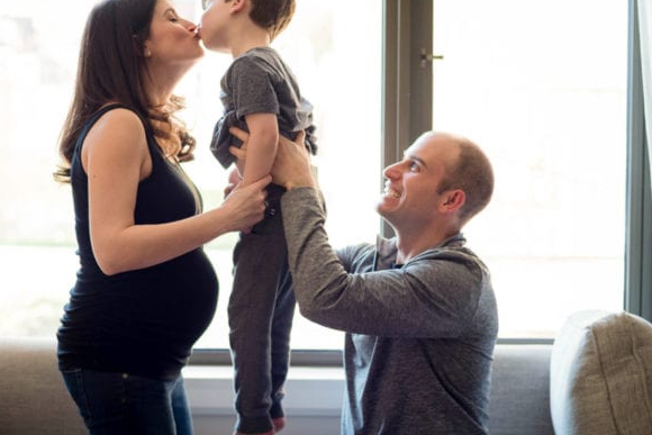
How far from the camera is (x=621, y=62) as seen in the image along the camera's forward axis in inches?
129

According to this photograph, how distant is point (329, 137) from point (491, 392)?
94 centimetres

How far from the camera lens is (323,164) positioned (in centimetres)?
326

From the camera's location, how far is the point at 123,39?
220 cm

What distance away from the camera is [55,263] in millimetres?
3204

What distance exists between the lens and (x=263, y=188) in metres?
2.18

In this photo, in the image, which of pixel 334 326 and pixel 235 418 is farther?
pixel 235 418

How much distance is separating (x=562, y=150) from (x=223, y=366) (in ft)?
4.16

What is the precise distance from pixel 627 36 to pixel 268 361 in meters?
1.70

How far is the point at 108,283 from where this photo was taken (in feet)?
7.09

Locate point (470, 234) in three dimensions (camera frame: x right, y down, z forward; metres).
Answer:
(0.46, 0.05, 3.30)

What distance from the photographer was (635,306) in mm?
3263

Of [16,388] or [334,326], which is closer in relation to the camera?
[334,326]

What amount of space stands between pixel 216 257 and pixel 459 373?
124cm

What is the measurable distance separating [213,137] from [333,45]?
3.35 feet

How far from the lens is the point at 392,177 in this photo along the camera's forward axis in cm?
236

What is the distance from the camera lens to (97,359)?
6.97 feet

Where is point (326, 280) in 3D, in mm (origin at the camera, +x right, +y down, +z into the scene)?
(1, 129, 2113)

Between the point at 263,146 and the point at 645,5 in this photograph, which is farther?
the point at 645,5

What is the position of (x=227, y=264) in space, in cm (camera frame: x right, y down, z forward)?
(-32, 15, 330)

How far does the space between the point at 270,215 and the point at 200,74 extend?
1089 mm
